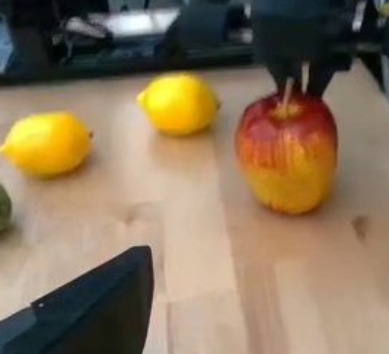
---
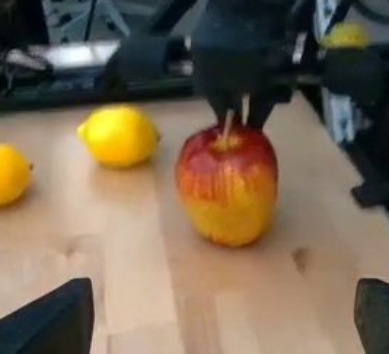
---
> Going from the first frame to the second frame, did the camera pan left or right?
right
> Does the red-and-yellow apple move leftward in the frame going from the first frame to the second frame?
yes
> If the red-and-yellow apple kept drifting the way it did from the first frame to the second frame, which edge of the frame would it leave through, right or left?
left
